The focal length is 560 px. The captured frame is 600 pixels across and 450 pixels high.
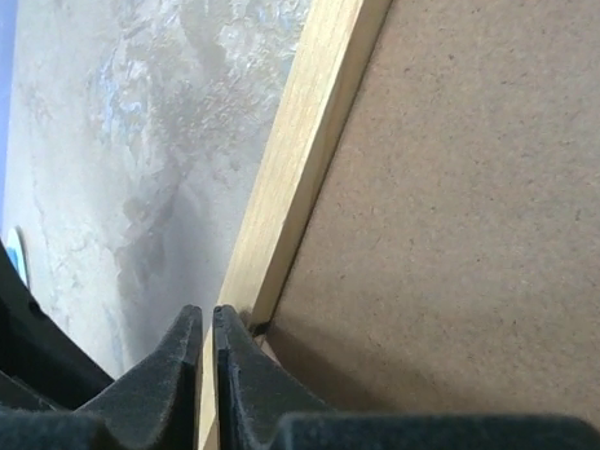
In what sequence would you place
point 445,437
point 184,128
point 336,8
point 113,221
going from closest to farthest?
point 445,437 < point 336,8 < point 184,128 < point 113,221

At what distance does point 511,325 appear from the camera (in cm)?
10.0

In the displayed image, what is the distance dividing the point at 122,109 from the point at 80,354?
0.11 meters

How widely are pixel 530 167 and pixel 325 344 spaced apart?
0.06m

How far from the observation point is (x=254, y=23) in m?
0.16

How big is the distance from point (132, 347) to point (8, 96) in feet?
1.10

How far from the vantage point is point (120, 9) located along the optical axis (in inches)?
9.57

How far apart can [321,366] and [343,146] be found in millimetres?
53

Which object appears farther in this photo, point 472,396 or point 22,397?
point 22,397

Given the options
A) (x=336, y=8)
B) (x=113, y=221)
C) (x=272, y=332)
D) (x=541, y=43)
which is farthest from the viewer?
(x=113, y=221)

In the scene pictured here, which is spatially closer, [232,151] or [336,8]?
[336,8]

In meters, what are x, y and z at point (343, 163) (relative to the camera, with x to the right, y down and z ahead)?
(0.009, -0.014, 0.131)

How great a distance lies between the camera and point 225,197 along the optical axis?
17.9 centimetres

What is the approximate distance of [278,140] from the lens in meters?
0.14

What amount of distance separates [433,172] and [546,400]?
0.145 ft

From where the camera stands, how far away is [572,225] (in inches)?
3.64

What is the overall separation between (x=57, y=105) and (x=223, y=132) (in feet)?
0.66

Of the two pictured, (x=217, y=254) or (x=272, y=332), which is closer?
(x=272, y=332)

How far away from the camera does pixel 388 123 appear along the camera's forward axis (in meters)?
0.12

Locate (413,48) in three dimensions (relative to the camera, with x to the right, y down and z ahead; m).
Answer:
(0.021, -0.034, 0.116)

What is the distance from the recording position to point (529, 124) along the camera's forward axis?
9.8cm

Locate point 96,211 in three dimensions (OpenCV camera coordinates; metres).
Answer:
(-0.106, -0.007, 0.281)

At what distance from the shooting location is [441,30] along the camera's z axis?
111 mm
